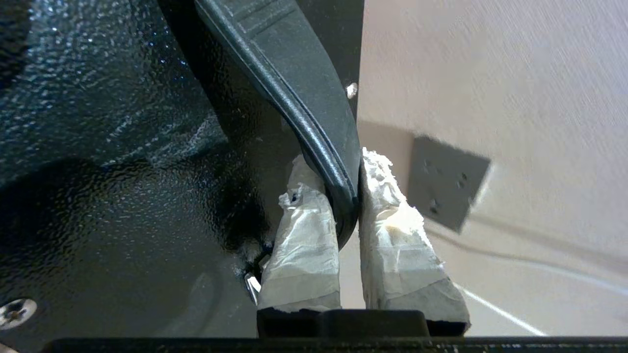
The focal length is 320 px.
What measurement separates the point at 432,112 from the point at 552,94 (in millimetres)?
107

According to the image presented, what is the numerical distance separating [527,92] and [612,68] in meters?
0.053

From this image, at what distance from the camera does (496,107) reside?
0.289 metres

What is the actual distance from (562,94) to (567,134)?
42 mm

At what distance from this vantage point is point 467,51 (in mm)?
266

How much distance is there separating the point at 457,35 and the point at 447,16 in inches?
0.70

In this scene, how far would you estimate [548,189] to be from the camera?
324mm

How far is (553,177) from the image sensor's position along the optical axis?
1.017 feet

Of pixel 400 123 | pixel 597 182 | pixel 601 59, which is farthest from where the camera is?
pixel 400 123

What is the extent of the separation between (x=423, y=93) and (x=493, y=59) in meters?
0.075

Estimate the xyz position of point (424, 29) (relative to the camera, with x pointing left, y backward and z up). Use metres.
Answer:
(-0.095, -0.274, 0.129)

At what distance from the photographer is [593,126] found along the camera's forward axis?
0.253m

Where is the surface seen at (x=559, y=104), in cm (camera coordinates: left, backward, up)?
(-19.9, -25.6, 6.0)

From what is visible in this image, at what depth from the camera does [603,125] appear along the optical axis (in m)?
0.249

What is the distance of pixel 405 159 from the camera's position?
416 millimetres

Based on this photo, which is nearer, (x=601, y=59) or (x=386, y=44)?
(x=601, y=59)

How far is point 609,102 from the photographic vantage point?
235 mm

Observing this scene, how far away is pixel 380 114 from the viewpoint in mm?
382

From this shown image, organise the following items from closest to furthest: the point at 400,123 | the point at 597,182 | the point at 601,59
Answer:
the point at 601,59, the point at 597,182, the point at 400,123

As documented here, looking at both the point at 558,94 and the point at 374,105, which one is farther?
the point at 374,105

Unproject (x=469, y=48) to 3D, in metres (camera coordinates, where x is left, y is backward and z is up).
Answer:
(-0.130, -0.264, 0.109)

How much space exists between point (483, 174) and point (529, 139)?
0.074 metres

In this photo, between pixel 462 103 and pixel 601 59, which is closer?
pixel 601 59
